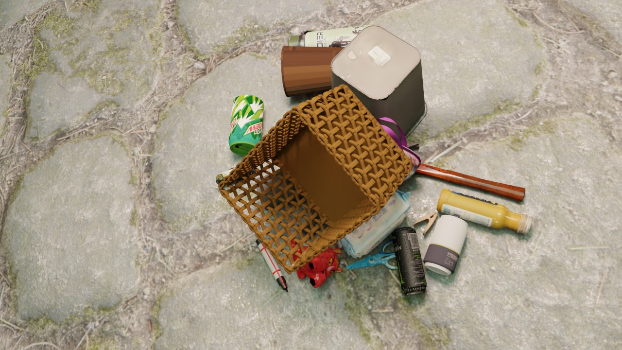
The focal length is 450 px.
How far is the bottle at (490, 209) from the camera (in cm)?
94.7
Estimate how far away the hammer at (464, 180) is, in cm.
100.7
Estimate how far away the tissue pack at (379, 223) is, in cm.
96.1
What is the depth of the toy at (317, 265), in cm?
100.1
